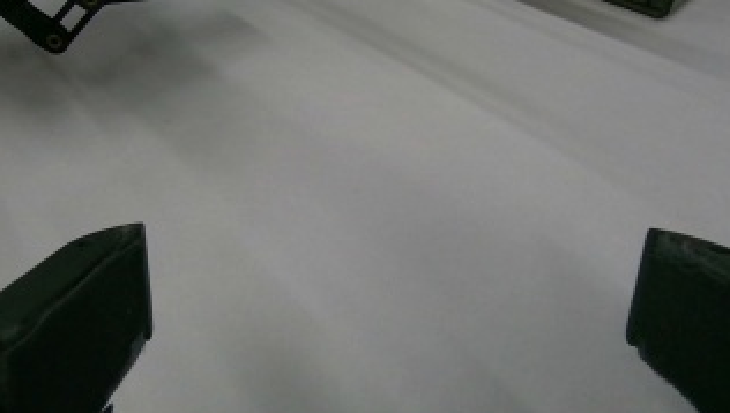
Does the camera see pixel (229, 146) at a greater distance than pixel (710, 208)? True or false?
=> True
Does the camera see pixel (382, 358) at a greater distance than pixel (151, 70)? True or false?
=> False
Does the camera see pixel (356, 44) at a greater distance than pixel (717, 208)? True or false?
=> True
Judge whether pixel (403, 178) lies more than 3 inches away from the camera. True or false?
=> True
Pixel (717, 208) is how far from pixel (356, 44) in inches?
=> 5.9
Measure pixel (382, 358) to pixel (710, 208), straight line. Measure in inches.
=> 4.2
